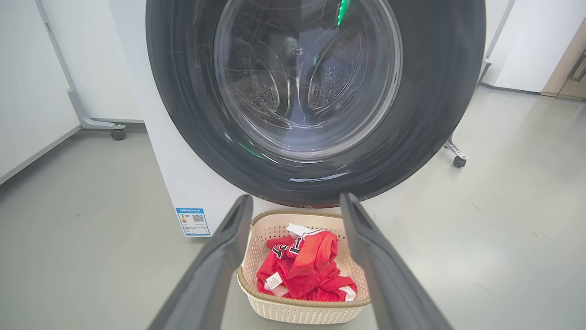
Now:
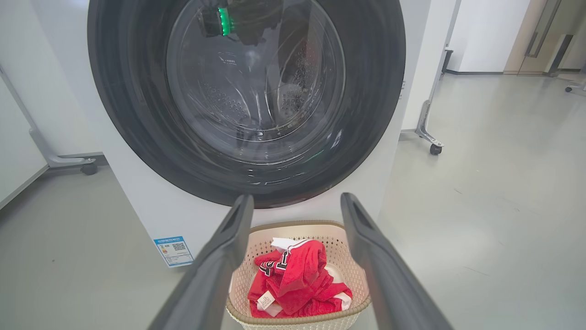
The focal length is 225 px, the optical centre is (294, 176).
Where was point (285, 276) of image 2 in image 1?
[297, 260]
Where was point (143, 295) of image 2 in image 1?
[159, 259]
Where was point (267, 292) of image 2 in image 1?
[276, 274]
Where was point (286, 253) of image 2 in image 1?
[300, 239]
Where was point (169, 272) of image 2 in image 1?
[185, 242]
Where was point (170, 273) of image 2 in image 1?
[186, 243]
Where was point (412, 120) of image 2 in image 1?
hidden
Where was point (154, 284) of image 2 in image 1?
[171, 250]
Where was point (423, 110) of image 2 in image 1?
hidden
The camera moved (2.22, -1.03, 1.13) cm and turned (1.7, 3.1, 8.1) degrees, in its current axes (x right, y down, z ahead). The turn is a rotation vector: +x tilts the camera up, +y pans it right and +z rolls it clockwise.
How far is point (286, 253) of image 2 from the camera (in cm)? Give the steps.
Match in image 1: (300, 239)
Lens distortion: small
Without the rotation = (300, 239) rotated by (-1.7, -3.1, -8.1) degrees = (297, 246)
Parallax in x = 297 − 286 = 11 px
Pixels from centre = 297 − 294 = 3 px
Depth = (focal length × move right − pixels from centre × move ahead) ÷ parallax = (225 × 2.22 − 3 × 1.13) ÷ 11 = (499.5 − 3.39) ÷ 11 = 496.11 ÷ 11 = 45.1 cm
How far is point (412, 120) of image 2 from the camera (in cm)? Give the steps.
Match in image 1: hidden, so can't triangulate
Estimated depth ≈ 115.7 cm
